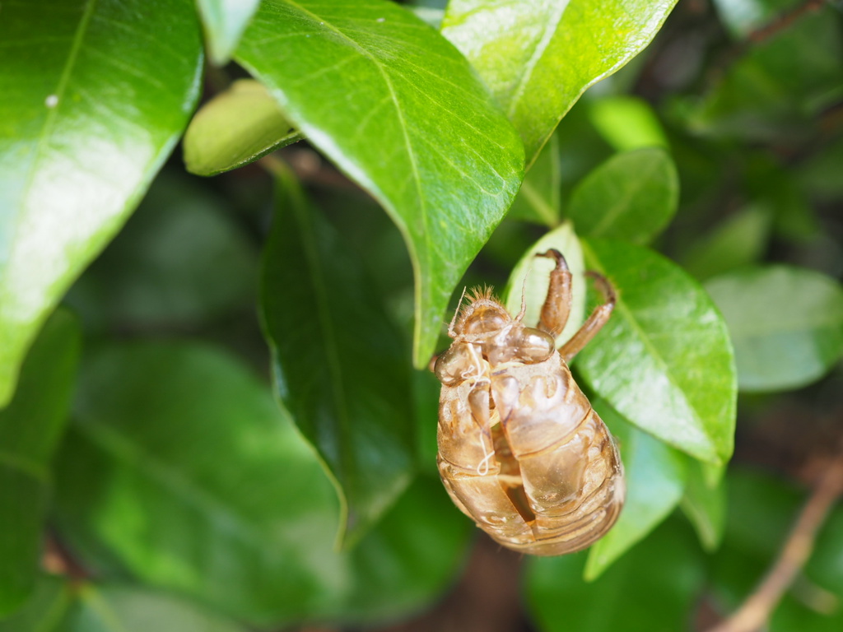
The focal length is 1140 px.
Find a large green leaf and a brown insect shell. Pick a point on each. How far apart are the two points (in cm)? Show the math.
Large green leaf: pixel (337, 360), depth ≈ 13.0 cm
Brown insect shell: pixel (533, 443), depth ≈ 11.2 cm
Difference in the image plane ≈ 2.2 cm
Depth difference = 13.0 - 11.2 = 1.8 cm
Straight-line distance = sqrt(difference in the image plane^2 + depth difference^2) = sqrt(2.2^2 + 1.8^2) = 2.8 cm
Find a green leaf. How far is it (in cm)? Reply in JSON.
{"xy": [231, 496], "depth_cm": 15.6}
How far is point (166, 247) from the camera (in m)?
0.18
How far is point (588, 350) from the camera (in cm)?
11.4
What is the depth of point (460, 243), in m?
0.09
